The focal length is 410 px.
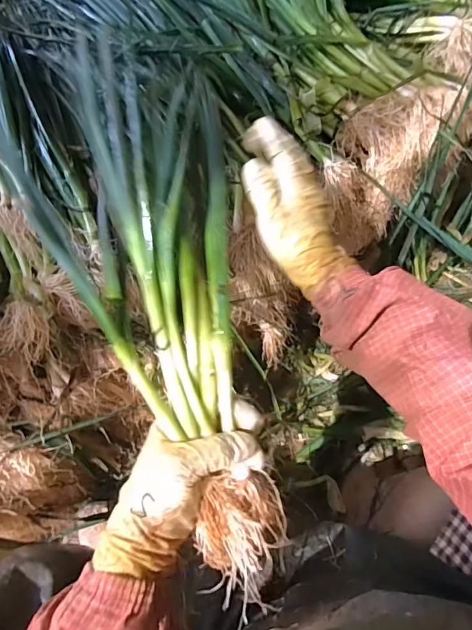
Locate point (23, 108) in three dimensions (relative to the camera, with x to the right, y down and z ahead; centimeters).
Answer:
(-29.6, -28.8, 56.1)

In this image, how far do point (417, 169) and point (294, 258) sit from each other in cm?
38.3

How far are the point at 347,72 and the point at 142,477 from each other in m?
0.597

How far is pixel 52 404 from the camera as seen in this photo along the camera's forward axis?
49.1 centimetres

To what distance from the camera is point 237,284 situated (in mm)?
555

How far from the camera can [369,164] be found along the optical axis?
0.588m

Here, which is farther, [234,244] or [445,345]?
[234,244]

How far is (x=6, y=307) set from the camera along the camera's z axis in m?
0.478

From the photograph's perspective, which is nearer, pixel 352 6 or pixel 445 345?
pixel 445 345

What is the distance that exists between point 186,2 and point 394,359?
0.611 m

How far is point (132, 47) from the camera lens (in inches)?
22.18

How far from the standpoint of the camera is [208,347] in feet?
1.089

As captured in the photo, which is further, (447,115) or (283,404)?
(283,404)

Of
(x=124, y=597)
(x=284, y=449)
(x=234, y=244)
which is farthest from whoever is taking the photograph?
(x=284, y=449)

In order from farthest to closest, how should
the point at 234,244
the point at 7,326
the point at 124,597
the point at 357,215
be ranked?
the point at 357,215 > the point at 234,244 > the point at 7,326 > the point at 124,597

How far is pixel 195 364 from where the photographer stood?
1.075ft

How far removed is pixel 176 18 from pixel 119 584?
69.1 centimetres

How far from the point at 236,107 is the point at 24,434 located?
1.645 feet

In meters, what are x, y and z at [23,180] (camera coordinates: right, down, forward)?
(-0.279, -0.177, 0.533)

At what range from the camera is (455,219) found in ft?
2.666

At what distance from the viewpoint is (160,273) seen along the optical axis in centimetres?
34.2

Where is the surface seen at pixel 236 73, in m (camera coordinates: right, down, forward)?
(0.000, -0.339, 0.568)

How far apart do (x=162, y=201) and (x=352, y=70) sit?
0.415m
